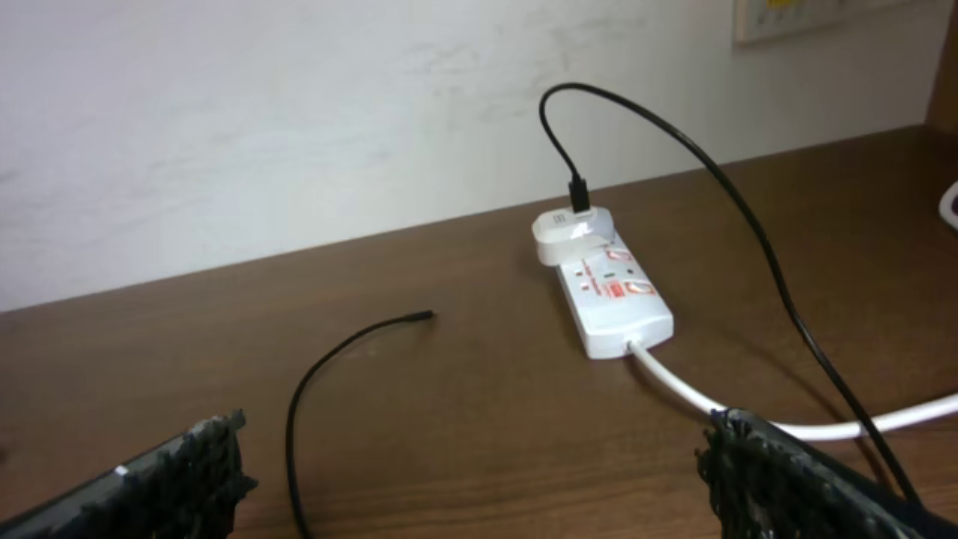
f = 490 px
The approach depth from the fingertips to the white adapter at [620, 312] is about 23 centimetres.
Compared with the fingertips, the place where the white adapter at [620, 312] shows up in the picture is higher.
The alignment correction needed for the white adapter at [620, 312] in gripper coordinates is 10 centimetres right and 10 centimetres down.
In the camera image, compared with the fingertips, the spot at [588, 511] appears lower.
